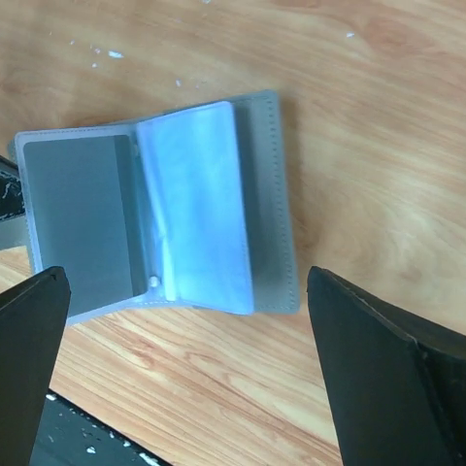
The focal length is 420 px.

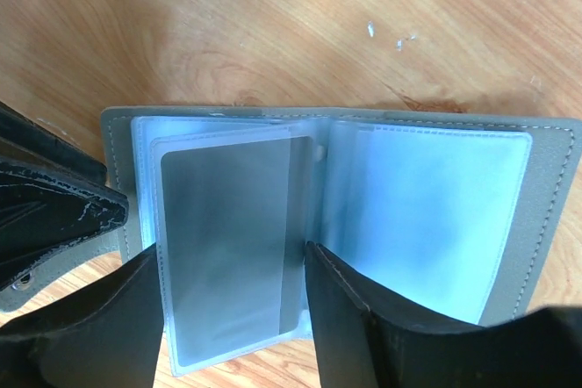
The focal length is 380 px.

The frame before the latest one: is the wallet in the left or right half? left
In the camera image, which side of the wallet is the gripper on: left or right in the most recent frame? left
